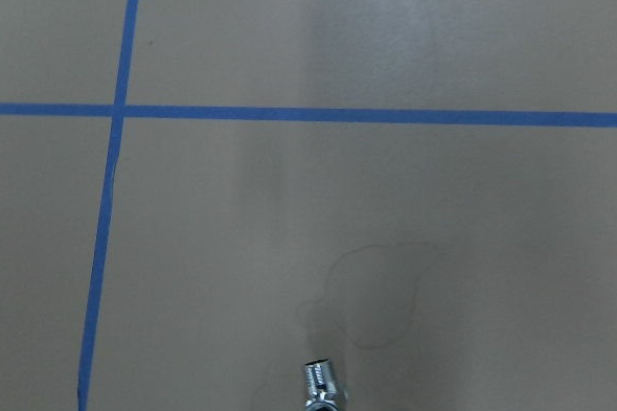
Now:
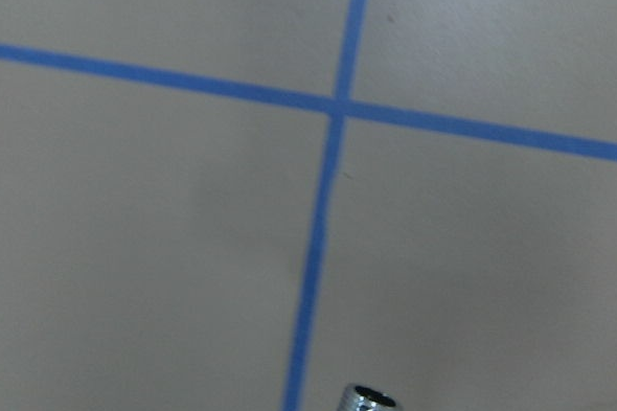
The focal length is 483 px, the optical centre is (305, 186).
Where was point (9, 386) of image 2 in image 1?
out of view
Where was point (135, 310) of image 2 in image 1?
out of view
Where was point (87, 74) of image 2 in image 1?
out of view
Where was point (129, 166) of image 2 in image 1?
out of view
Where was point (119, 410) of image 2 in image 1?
out of view
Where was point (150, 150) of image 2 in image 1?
out of view
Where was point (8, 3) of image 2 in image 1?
out of view
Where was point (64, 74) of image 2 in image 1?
out of view
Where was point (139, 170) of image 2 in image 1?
out of view
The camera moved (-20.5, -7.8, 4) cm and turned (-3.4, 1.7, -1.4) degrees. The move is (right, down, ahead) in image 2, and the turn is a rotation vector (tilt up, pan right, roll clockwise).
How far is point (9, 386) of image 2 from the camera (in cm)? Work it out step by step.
In image 1: out of view, so can't triangulate
Estimated depth ≈ 31.7 cm
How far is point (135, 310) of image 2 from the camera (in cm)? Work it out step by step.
In image 1: out of view, so can't triangulate
Estimated depth ≈ 31.1 cm
